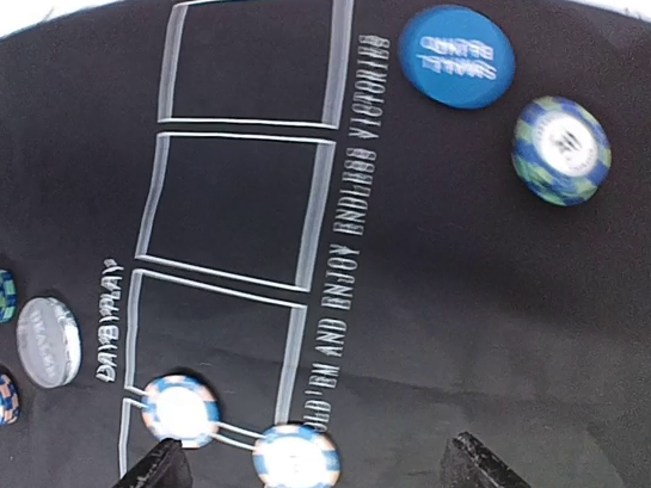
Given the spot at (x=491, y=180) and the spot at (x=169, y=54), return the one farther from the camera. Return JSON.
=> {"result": "spot at (x=169, y=54)"}
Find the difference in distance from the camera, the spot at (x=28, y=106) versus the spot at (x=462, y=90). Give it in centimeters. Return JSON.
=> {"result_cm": 7.3}
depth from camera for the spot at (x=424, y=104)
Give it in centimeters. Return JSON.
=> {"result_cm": 17.7}
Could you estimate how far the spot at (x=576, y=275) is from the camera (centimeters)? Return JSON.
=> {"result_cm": 15.6}
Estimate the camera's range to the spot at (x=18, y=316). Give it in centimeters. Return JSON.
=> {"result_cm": 23.4}
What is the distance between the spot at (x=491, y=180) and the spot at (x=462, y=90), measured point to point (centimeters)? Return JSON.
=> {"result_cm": 4.3}
